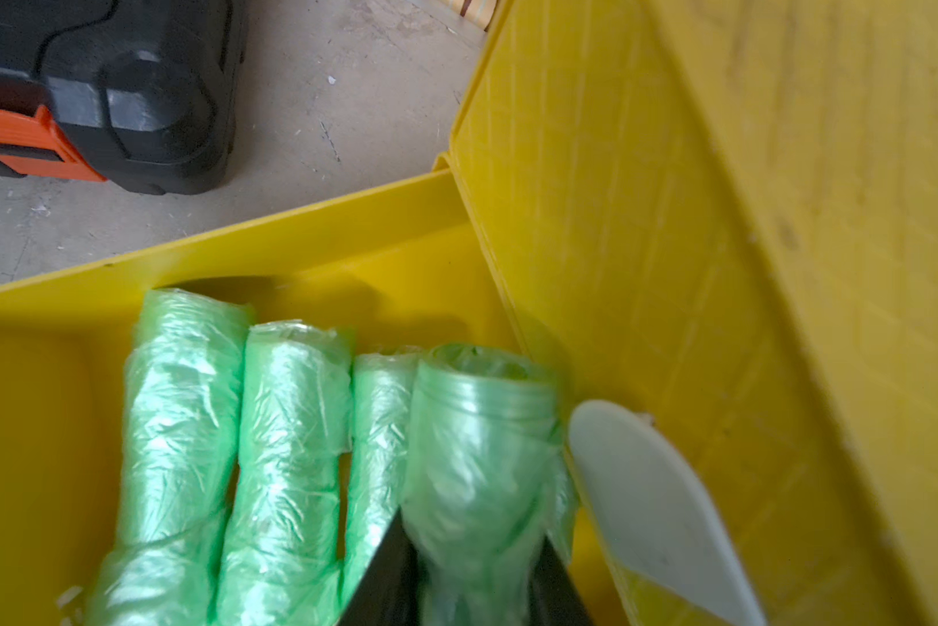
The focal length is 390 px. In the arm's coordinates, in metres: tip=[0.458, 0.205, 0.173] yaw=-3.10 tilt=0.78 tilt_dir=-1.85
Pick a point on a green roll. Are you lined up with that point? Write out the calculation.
Green roll: at (152, 594)
Where the gripper would land if it went straight down: (464, 523)
Offset right in the picture ≈ -0.079 m
Offset up in the picture ≈ -0.024 m
Picture right, in the arm's axes = (cos(yaw), sin(yaw)) = (cos(-3.10), sin(-3.10)) = (-0.999, -0.042)
Picture up, in the arm's axes = (-sin(yaw), cos(yaw)) = (0.042, -0.999)
Move = offset right · picture right + offset up · picture up = -0.079 · (-0.999, -0.042) + (-0.024) · (0.042, -0.999) = (0.078, 0.027) m
Goal = tip + move = (0.458, 0.205) + (0.078, 0.027) = (0.536, 0.232) m
Distance to move = √(0.078² + 0.027²) = 0.083 m
Lined up (within 0.02 m)? 0.083 ≥ 0.02, so no
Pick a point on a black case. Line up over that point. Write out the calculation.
Black case: at (114, 40)
Where the gripper would land if it went straight down: (464, 523)
Offset right in the picture ≈ -0.136 m
Offset up in the picture ≈ 0.167 m
Picture right, in the arm's axes = (cos(yaw), sin(yaw)) = (cos(-3.10), sin(-3.10)) = (-0.999, -0.042)
Picture up, in the arm's axes = (-sin(yaw), cos(yaw)) = (0.042, -0.999)
Move = offset right · picture right + offset up · picture up = -0.136 · (-0.999, -0.042) + 0.167 · (0.042, -0.999) = (0.143, -0.161) m
Goal = tip + move = (0.458, 0.205) + (0.143, -0.161) = (0.601, 0.044) m
Distance to move = √(0.143² + (-0.161)²) = 0.215 m
Already lined up (within 0.02 m)? 0.215 ≥ 0.02, so no
